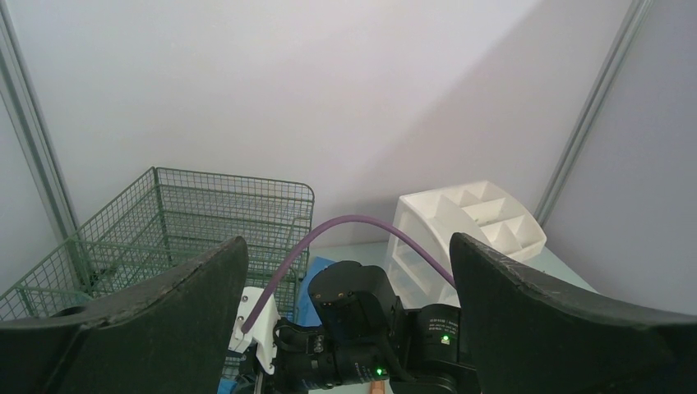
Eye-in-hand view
Query: What distance separates point (422, 351) from the camera (cm)?
Result: 31.0 centimeters
Query: Could you estimate how far point (542, 255) is from the camera (cm)?
Result: 98.3 centimeters
Query: distance camera point (586, 320)
Give it in cm.
Result: 6.2 centimeters
Query: Tell me the depth offset from point (108, 19) to point (643, 281). Give it in cm.
Result: 28.5 centimeters
Query: Estimate the distance that separates point (643, 281) and point (108, 19). Give it in cm.
Result: 119.8 centimeters
Query: what depth is point (666, 243) at
Give it in cm.
Result: 77.6 centimeters
